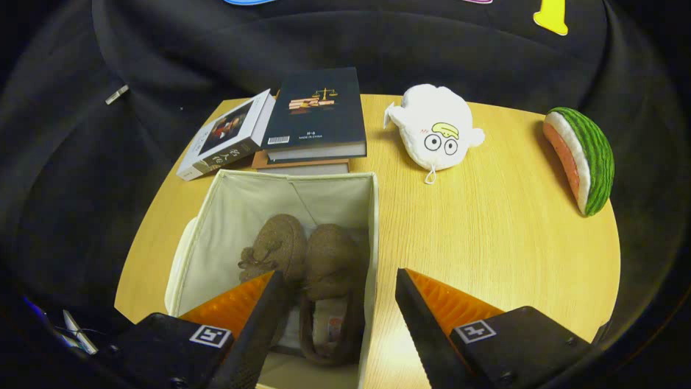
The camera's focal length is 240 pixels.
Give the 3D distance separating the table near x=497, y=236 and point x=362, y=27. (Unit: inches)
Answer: Approx. 25.0 inches
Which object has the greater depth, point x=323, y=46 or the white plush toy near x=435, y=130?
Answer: Point x=323, y=46
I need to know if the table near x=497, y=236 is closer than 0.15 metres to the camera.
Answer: No
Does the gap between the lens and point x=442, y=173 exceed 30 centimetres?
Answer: Yes
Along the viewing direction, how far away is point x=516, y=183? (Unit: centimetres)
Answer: Approx. 40.1 centimetres
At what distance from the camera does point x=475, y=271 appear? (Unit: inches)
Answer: Approx. 12.8 inches
